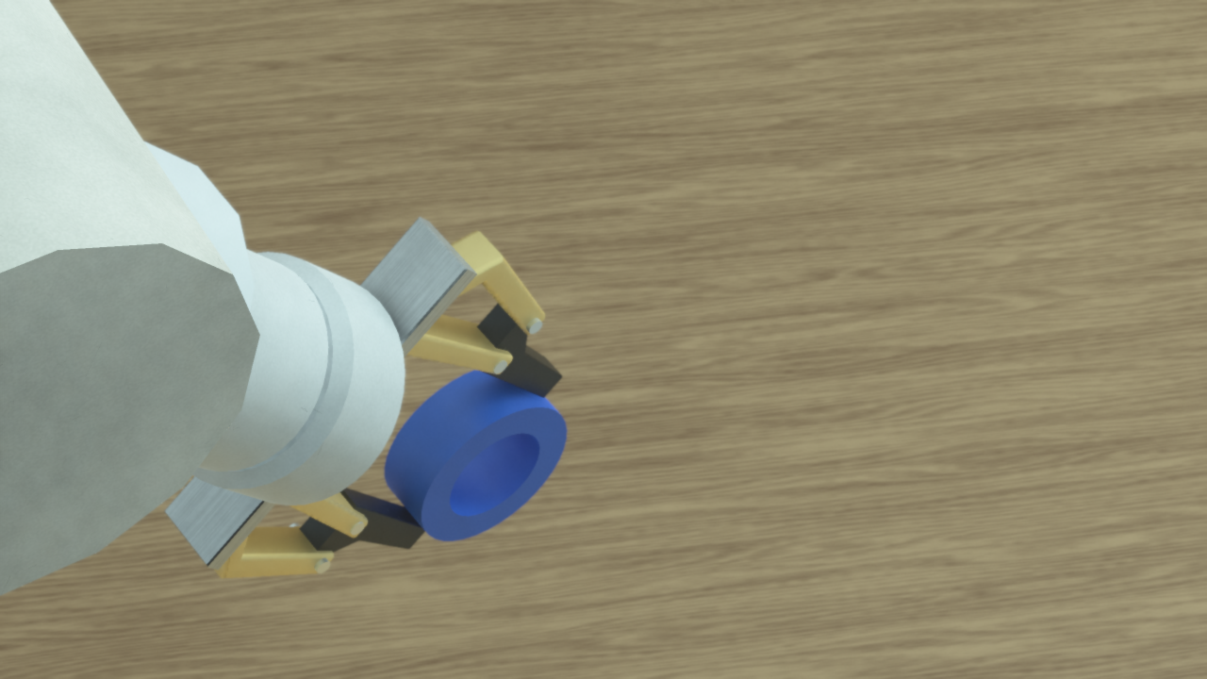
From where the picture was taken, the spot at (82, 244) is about 0.56 metres away.
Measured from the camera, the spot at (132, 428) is 0.61 metres away.
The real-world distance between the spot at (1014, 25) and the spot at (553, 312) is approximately 0.51 metres.
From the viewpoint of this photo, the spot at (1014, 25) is 2.40 metres away.
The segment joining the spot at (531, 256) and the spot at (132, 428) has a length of 1.59 metres.
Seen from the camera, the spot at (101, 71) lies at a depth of 2.29 metres.
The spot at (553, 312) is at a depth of 2.17 metres.
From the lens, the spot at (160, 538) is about 2.02 metres away.
